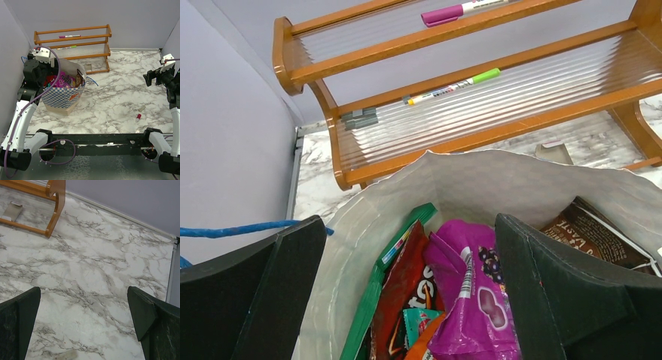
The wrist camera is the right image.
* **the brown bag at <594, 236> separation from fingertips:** 21.6 cm.
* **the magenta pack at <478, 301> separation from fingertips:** 15.5 cm.
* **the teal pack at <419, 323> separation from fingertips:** 21.3 cm.
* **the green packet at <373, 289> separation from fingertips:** 12.2 cm.
